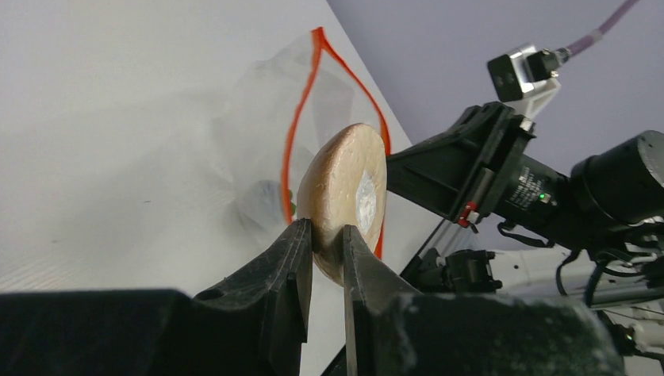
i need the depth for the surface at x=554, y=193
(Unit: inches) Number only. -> 10.8
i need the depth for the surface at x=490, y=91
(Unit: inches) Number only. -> 29.8
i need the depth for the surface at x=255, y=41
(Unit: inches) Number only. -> 24.1
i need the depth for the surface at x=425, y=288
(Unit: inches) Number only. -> 24.8
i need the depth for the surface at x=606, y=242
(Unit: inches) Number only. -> 11.1
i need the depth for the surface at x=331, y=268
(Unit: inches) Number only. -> 5.5
